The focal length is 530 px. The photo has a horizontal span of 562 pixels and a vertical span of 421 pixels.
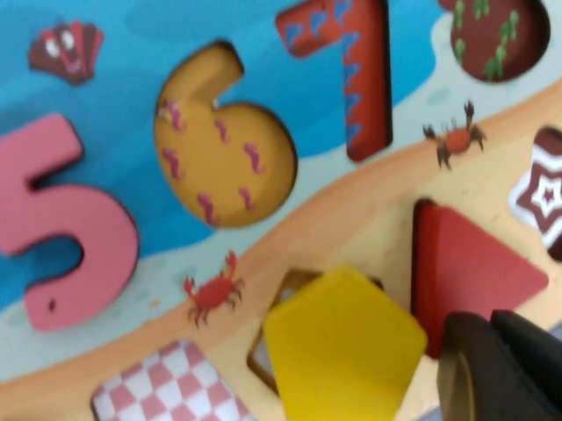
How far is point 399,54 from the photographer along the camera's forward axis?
132mm

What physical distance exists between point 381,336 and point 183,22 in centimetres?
8.1

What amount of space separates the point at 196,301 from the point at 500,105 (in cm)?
9.1

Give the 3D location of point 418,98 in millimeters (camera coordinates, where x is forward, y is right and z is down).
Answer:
(133, 34, -29)

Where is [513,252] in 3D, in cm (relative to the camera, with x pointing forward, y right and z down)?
(13.1, 5.6, 0.9)

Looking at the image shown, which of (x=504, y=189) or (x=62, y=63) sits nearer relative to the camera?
(x=62, y=63)

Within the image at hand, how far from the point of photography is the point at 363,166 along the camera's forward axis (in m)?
0.129

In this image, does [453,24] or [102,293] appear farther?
[453,24]

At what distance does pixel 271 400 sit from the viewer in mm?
125

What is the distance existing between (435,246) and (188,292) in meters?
0.059

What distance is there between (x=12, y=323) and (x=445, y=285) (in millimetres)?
95

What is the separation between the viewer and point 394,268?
13.1 centimetres

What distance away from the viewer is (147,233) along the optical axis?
4.59 inches

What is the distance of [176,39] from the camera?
0.389ft

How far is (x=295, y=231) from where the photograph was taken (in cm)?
12.5

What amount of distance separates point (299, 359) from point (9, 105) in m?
0.080

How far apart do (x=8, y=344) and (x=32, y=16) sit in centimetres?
6.8

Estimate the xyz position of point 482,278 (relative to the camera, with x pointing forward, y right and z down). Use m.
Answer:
(0.129, 0.048, 0.015)

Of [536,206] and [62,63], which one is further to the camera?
[536,206]

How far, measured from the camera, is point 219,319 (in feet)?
0.398

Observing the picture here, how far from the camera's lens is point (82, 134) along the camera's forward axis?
0.114 meters
